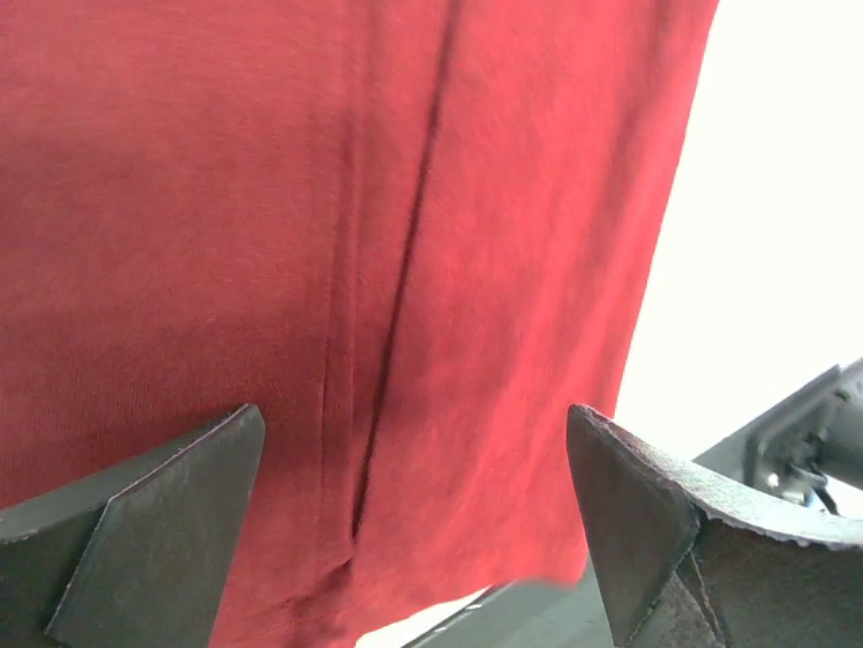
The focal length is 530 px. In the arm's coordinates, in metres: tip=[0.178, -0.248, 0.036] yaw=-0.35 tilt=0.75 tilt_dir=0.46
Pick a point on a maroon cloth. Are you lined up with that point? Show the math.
Maroon cloth: at (202, 203)
Going straight down, the gripper lands at: (382, 392)
Offset right in the image ≈ -0.044 m
Offset up in the image ≈ 0.059 m
Image right, in the arm's axes = (cos(yaw), sin(yaw)) = (cos(-0.35), sin(-0.35)) = (0.939, -0.343)
Image up, in the arm's axes = (-sin(yaw), cos(yaw)) = (0.343, 0.939)
Move = offset right × image right + offset up × image up = -0.044 × (0.939, -0.343) + 0.059 × (0.343, 0.939) = (-0.021, 0.070) m
Target = tip + move = (0.178, -0.248) + (-0.021, 0.070) = (0.157, -0.178) m
Length of the move = √((-0.021)² + 0.070²) = 0.073 m
Lined up (within 0.02 m)? 0.073 ≥ 0.02, so no
